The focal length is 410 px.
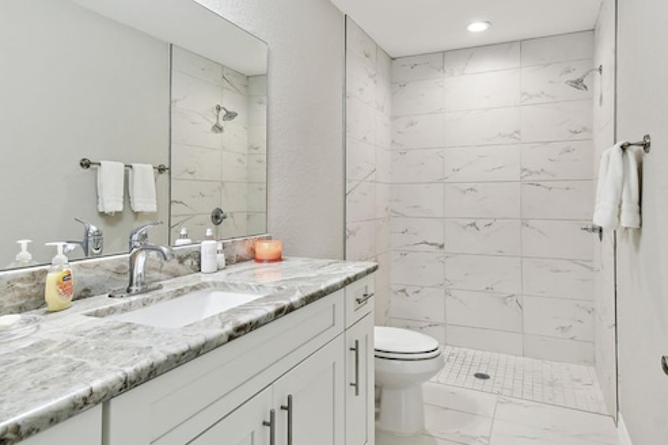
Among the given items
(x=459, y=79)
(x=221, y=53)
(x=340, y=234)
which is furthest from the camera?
(x=459, y=79)

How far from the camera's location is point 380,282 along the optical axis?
3.30 meters

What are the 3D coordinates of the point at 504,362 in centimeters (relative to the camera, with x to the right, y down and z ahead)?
(126, 103, 303)

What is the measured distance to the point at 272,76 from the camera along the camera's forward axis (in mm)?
1958

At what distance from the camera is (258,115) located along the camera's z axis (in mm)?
1884

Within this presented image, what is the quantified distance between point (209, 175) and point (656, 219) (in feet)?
5.35

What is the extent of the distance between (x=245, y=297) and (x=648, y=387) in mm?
1501

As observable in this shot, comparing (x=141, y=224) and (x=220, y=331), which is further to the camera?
(x=141, y=224)

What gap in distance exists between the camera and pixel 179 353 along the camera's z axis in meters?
0.78

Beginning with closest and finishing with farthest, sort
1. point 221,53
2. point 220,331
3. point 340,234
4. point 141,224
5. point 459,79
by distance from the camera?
point 220,331 < point 141,224 < point 221,53 < point 340,234 < point 459,79

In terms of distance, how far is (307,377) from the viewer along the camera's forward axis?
1.25 m

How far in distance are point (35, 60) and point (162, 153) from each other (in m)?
0.45

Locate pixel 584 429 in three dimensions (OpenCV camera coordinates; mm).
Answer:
(1318, 1084, 2164)

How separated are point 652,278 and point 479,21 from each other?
6.68ft

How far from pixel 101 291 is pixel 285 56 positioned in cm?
138

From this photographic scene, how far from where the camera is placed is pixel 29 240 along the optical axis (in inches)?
43.0

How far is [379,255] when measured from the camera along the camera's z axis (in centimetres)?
326

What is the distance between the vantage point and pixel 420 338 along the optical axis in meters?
2.25

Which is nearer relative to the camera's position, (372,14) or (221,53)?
(221,53)

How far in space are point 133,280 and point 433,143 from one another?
2629mm

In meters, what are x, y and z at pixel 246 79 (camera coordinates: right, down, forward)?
(-0.38, -0.63, 1.81)

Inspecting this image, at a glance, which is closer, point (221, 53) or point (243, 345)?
point (243, 345)

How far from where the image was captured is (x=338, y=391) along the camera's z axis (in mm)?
1453
